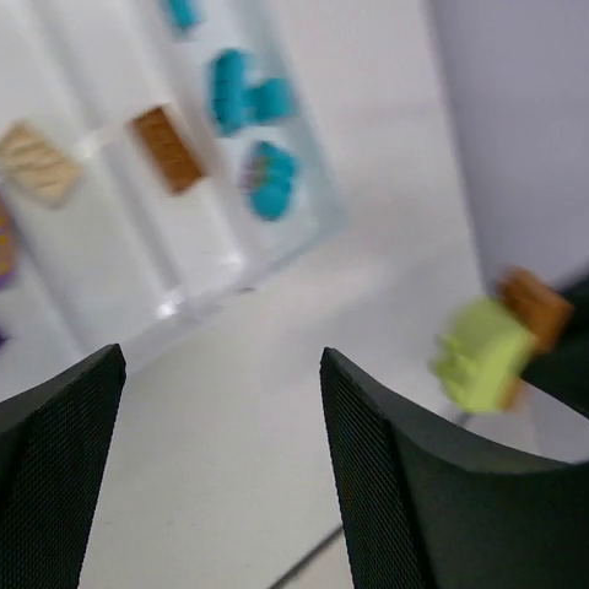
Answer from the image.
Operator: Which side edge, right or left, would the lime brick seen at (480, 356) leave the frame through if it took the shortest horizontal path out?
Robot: right
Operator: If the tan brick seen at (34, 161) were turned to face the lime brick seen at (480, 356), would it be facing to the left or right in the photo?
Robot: right
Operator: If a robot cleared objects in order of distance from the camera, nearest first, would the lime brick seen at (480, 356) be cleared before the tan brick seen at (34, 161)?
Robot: yes
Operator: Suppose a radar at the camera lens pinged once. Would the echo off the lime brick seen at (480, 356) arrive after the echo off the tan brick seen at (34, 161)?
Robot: no
